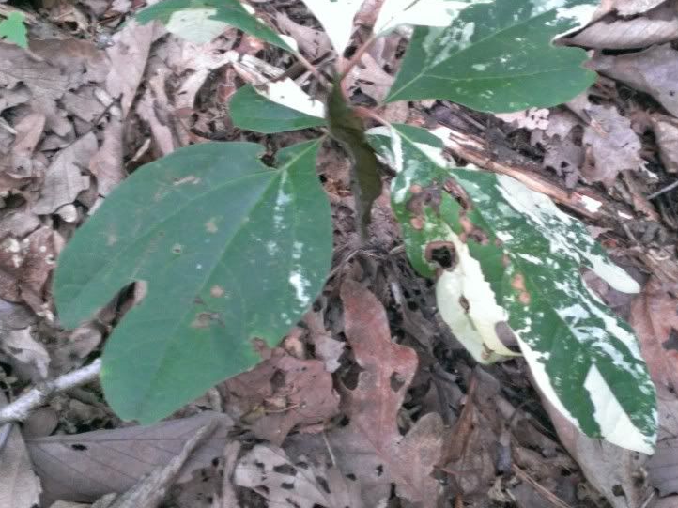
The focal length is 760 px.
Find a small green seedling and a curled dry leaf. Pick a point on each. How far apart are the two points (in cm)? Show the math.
Small green seedling: pixel (1, 26), depth ≈ 30.3 cm
Curled dry leaf: pixel (118, 455), depth ≈ 24.2 cm
Difference across the image ≈ 16.8 cm
Depth difference = 30.3 - 24.2 = 6.1 cm
Distance = √(difference across the image² + depth difference²) = √(16.8² + 6.1²) = 17.9 cm
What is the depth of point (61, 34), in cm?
32.0
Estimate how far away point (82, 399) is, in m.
0.248
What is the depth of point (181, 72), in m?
0.314
